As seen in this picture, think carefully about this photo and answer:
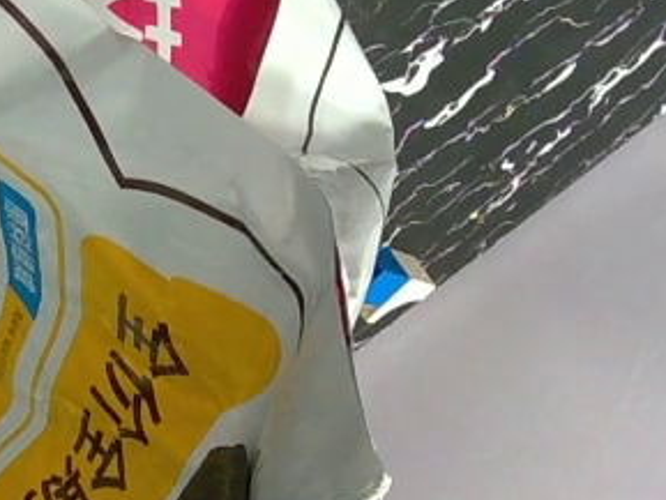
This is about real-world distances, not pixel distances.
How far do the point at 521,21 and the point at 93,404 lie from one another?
448mm

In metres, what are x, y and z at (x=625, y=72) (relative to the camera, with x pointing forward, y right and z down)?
(0.665, 0.203, -0.122)

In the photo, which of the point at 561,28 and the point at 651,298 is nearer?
the point at 561,28

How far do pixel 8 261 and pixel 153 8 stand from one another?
0.058 metres

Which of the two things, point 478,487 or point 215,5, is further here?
point 478,487

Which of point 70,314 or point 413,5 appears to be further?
point 413,5

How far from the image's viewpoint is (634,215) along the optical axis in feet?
2.480

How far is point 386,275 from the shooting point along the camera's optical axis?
0.638 metres

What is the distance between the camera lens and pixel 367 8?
0.477m

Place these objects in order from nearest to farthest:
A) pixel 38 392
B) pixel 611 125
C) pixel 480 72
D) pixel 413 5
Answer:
1. pixel 38 392
2. pixel 413 5
3. pixel 480 72
4. pixel 611 125

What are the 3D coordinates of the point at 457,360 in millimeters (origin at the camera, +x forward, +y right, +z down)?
(773, 105, 95)

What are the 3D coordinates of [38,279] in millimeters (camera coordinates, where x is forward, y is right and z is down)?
(165, -55, 5)

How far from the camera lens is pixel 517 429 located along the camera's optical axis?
73.6 centimetres

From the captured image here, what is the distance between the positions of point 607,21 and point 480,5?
0.399ft

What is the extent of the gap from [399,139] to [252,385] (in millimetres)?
454

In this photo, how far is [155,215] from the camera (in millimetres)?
142

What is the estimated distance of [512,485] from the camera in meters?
0.722

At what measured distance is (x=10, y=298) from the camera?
17.4 cm

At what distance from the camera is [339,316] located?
0.128 m

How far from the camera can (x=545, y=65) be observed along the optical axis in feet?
1.977

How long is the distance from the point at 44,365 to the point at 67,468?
0.070 feet

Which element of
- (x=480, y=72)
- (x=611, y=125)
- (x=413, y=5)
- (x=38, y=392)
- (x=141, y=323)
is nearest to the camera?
(x=141, y=323)

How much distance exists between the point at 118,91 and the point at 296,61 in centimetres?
5.8
